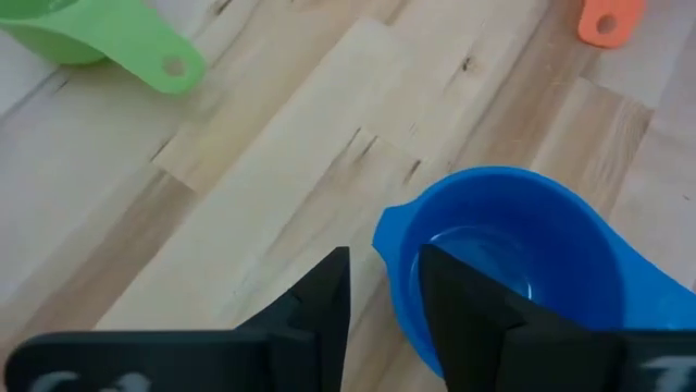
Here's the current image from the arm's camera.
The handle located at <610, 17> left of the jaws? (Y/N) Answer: N
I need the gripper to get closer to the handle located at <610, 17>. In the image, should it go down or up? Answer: Up
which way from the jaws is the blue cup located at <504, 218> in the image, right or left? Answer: Right
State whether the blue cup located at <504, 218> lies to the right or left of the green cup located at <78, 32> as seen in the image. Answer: Right
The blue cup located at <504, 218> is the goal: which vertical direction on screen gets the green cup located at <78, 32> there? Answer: Down
